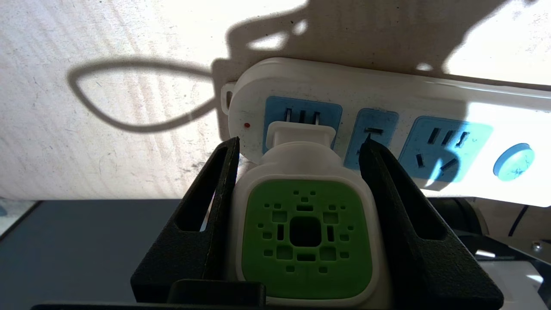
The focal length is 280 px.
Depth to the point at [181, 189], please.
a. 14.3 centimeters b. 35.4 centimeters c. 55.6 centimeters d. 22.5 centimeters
d
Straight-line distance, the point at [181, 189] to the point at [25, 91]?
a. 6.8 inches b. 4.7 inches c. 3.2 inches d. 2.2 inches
b
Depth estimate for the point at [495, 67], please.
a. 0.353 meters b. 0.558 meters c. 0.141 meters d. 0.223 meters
c
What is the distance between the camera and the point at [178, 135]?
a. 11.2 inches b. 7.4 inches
b
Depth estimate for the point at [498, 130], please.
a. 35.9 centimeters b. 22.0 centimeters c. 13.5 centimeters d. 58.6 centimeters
c
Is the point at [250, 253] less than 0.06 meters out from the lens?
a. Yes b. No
b
